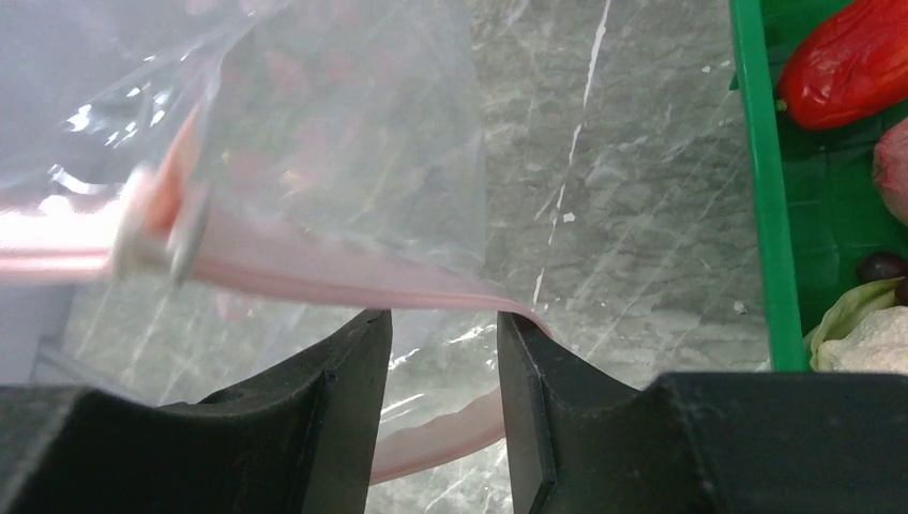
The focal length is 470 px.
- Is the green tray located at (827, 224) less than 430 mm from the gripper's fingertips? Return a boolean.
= True
